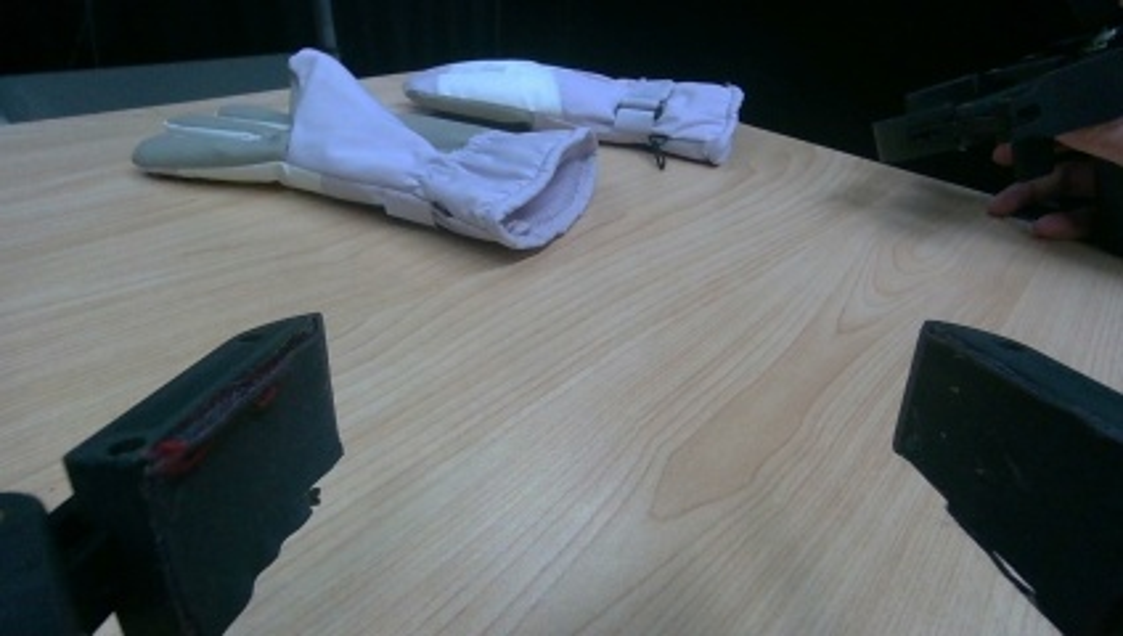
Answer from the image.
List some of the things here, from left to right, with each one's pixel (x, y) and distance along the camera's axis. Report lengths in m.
- white glove: [517, 192], 0.256 m
- white glove: [695, 120], 0.387 m

